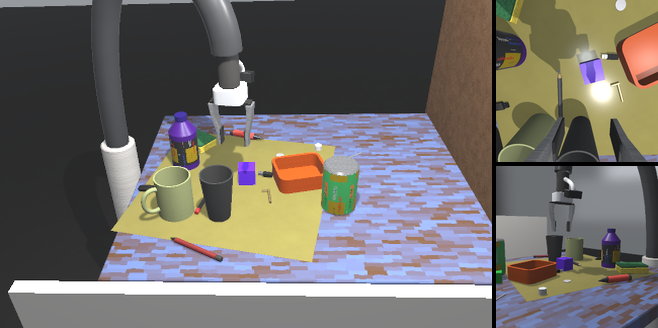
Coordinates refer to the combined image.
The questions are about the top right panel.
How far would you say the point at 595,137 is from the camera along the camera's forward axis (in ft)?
0.907

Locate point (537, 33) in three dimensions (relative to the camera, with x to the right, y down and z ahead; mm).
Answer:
(-80, -96, 225)

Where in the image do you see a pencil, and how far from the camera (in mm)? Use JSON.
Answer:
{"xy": [560, 95], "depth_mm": 244}

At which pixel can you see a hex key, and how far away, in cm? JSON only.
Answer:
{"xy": [618, 89], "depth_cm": 23.5}

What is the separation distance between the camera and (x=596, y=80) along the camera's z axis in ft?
0.652

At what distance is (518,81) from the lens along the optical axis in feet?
0.834

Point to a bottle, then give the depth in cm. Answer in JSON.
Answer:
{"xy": [498, 50], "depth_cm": 16.3}

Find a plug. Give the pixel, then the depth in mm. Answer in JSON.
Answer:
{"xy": [610, 56], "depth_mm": 214}

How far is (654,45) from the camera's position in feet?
0.685

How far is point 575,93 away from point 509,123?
0.600ft

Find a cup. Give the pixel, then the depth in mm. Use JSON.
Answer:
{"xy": [579, 143], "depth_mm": 172}

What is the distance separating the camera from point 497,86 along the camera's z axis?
261 mm

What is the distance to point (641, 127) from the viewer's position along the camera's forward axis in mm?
260

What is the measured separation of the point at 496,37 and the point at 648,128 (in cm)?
36.3

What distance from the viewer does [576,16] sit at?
0.693ft

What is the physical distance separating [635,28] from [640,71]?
91 millimetres

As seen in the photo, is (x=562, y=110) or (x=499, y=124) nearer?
(x=562, y=110)

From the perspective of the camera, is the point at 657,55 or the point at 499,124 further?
the point at 499,124

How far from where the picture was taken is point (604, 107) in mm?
254

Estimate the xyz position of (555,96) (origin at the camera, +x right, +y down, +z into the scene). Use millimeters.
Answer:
(-49, 37, 256)

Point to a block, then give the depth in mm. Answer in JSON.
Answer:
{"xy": [592, 70], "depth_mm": 195}

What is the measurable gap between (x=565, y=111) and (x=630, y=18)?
0.245 meters
